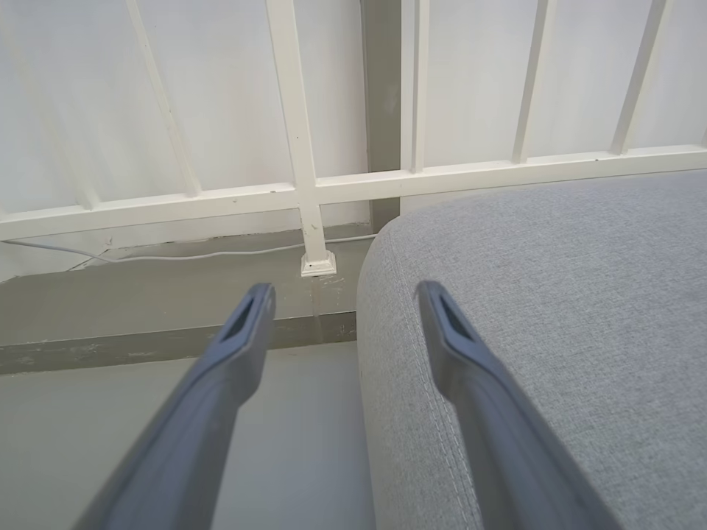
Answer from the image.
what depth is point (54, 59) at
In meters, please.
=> Its depth is about 0.680 meters.
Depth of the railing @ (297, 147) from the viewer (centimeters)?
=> Its depth is about 59.2 centimeters.
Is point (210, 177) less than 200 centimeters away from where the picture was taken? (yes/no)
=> yes
